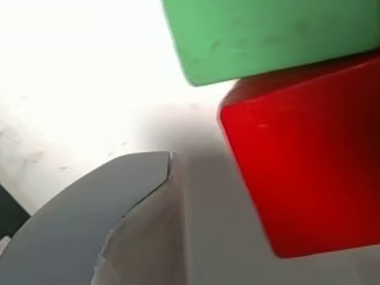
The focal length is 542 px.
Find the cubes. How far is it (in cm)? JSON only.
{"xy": [340, 151], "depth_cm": 10.9}
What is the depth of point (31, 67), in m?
0.173
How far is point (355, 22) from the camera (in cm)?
9.7
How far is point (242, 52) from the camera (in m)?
0.106
